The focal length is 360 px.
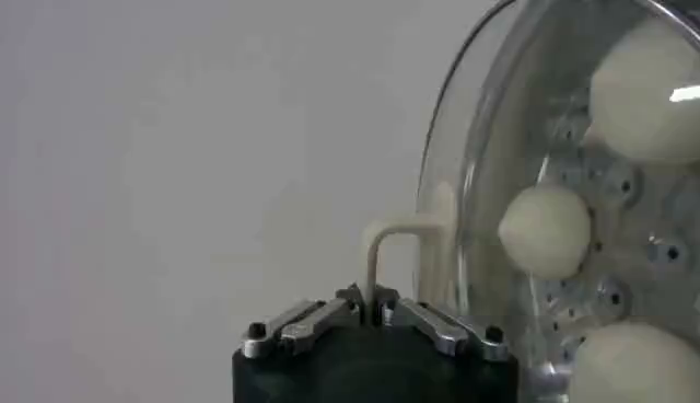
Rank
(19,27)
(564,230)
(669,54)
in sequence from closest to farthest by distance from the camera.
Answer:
(669,54)
(564,230)
(19,27)

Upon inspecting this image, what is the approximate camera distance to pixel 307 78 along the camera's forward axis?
1.685 feet

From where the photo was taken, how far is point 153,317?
0.573 meters

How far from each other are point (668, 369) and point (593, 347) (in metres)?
0.034

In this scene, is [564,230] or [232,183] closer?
[564,230]

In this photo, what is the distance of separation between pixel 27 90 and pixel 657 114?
705 millimetres

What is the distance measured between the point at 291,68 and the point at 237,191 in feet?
0.639

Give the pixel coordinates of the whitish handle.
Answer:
[371, 251]

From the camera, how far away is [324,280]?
1.865ft

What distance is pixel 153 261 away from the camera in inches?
21.99

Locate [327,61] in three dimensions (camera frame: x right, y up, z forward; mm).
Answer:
(-28, 198, 510)

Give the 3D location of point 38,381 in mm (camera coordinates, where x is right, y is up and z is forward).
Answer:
(-500, -291, 583)

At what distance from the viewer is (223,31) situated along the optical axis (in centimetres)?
50.0

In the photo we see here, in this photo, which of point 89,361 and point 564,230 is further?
point 89,361

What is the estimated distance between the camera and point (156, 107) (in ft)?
1.702

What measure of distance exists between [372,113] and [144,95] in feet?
1.078

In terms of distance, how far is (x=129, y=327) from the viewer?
0.575 m

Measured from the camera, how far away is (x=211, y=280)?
56.4 cm
